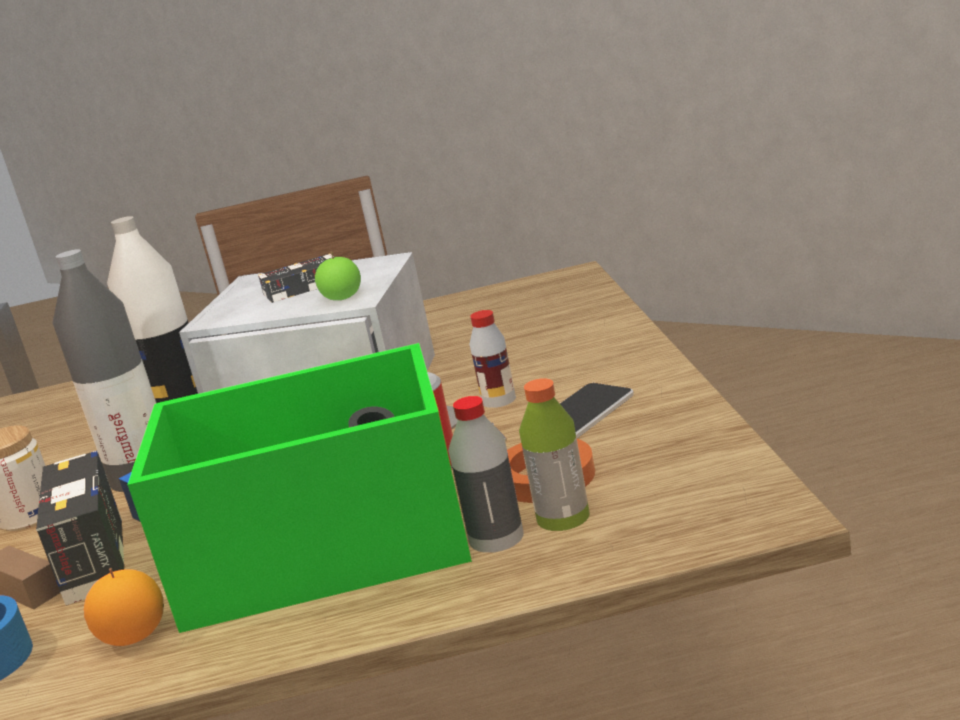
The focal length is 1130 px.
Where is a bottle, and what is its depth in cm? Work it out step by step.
Location: (491, 361)
Opposite edges: (481, 311), (500, 406)
Apparent size = √((500 − 481)² + (406 − 311)²) = 97 px
Actual size ≈ 13.0 cm
Depth = focal length × actual size ÷ apparent size = 1130 × 13.0 ÷ 97 = 151.4 cm
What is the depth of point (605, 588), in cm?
105.3
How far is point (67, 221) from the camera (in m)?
5.632
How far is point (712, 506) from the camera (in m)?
1.151
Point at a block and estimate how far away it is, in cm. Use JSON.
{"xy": [26, 578], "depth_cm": 120.9}
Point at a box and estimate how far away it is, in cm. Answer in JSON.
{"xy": [291, 279], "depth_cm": 154.3}
